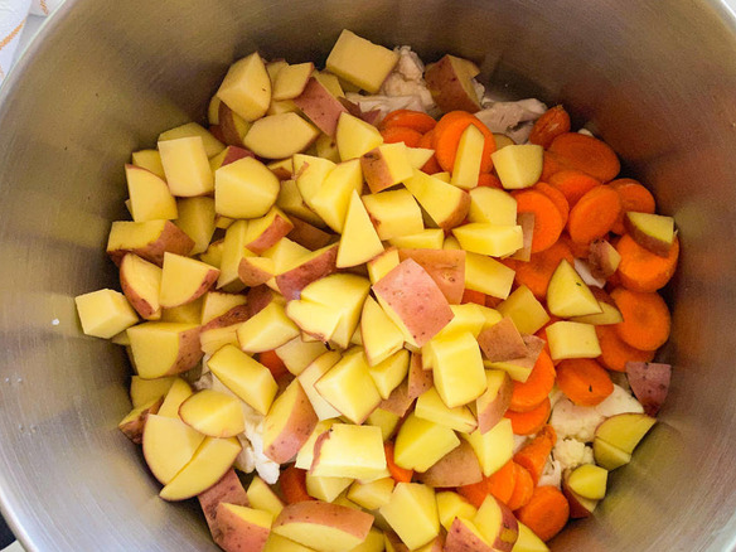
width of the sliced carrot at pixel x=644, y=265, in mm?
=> 19
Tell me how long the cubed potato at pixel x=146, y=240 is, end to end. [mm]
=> 27
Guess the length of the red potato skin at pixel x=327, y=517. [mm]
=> 28
